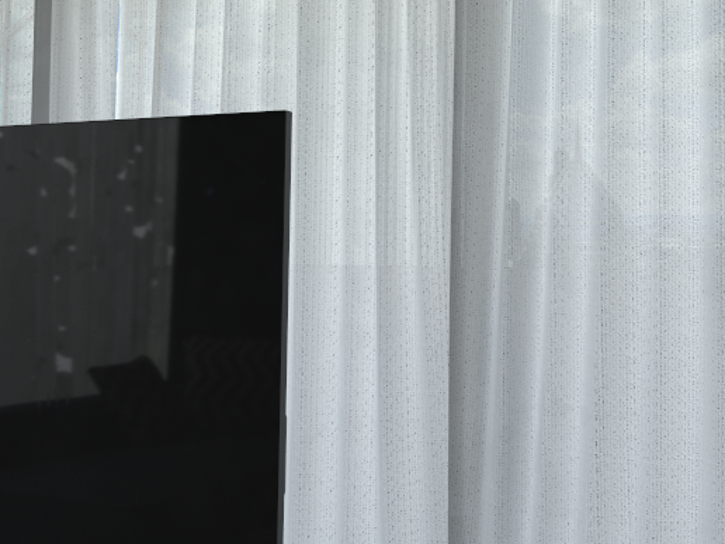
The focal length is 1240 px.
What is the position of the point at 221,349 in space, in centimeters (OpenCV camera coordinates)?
(-21, 11, 184)

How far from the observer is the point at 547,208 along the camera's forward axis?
304cm

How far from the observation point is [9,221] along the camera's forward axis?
2.04 meters

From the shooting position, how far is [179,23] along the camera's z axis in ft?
11.6

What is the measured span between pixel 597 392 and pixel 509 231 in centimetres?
43

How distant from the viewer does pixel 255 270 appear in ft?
5.97

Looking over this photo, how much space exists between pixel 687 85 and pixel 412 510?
1.26 metres

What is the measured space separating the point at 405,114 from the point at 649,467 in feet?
3.53

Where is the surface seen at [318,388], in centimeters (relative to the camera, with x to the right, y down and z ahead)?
(-12, 31, 332)

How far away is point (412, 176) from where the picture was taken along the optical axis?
10.6 ft

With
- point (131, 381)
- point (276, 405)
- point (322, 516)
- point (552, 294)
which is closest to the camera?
point (276, 405)

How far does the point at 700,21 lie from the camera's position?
2.88 metres

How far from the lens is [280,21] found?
11.2ft

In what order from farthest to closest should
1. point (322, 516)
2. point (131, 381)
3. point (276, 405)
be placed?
point (322, 516) > point (131, 381) > point (276, 405)

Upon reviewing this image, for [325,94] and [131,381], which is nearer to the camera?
[131,381]

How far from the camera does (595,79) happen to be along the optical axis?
9.82 ft

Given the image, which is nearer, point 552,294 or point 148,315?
point 148,315

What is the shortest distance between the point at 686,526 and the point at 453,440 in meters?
0.58

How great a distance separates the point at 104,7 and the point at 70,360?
195 centimetres

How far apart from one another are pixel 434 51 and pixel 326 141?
0.39 m

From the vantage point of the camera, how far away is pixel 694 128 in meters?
2.89

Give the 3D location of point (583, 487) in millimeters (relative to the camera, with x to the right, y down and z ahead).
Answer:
(517, 500, 2957)

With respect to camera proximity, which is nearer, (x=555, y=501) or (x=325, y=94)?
(x=555, y=501)
